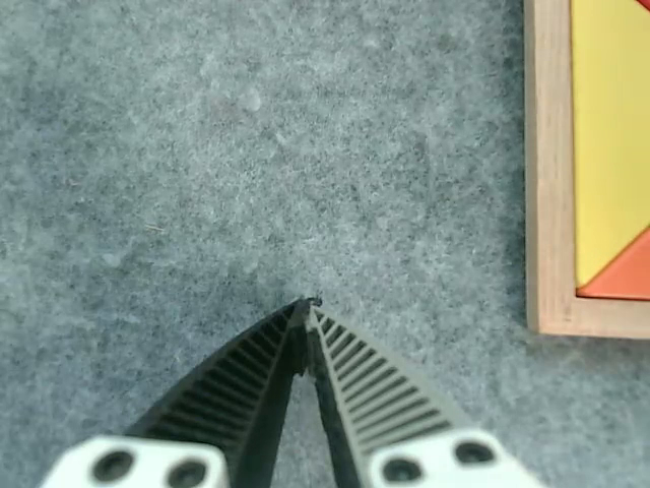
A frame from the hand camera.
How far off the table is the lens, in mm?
136 mm

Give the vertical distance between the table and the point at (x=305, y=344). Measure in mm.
19 mm

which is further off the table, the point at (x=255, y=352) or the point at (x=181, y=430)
The point at (x=181, y=430)

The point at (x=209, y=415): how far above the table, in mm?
49 mm

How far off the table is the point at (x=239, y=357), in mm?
33 mm

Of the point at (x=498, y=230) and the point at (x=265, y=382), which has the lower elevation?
The point at (x=498, y=230)

